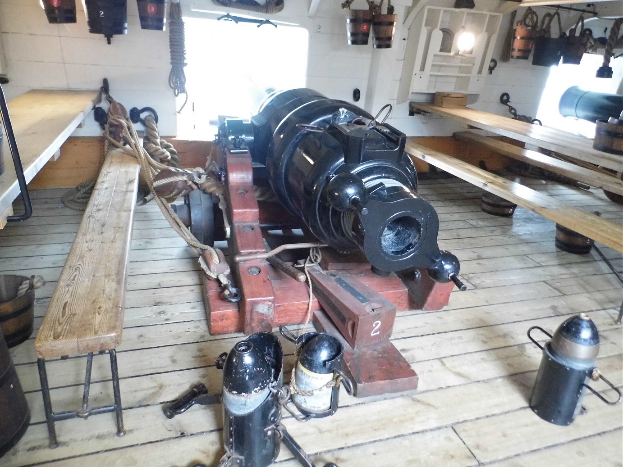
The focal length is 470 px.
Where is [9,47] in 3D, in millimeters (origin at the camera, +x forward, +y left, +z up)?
(2938, 1879, 1160)

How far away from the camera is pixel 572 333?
4.50ft

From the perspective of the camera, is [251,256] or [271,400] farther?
[251,256]

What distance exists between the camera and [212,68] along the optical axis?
3664mm

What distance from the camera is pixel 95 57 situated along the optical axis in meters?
3.11

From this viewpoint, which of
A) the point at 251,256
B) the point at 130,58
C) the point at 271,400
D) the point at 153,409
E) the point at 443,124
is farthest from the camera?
the point at 443,124

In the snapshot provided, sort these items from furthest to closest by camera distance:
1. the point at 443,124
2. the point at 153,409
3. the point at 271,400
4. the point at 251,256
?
the point at 443,124 > the point at 251,256 > the point at 153,409 > the point at 271,400

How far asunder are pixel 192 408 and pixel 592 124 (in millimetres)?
5417

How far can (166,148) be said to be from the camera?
3184 mm

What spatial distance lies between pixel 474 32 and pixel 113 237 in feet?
10.7

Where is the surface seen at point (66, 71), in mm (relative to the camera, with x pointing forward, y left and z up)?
(3086, 1597, 1060)

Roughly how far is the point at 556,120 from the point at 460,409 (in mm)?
4603

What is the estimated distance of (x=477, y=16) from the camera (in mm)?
3701

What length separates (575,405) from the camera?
145 centimetres

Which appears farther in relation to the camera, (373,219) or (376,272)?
(376,272)

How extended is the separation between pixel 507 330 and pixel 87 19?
8.99 feet

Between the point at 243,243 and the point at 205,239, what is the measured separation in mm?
525

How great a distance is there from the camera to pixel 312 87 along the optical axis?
12.0 ft

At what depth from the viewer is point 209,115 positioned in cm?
381

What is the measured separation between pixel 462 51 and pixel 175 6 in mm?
2193

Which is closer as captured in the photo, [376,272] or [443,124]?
[376,272]

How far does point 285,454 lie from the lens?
1.32 metres

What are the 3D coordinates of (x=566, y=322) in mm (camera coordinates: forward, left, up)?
(1404, -759, -265)
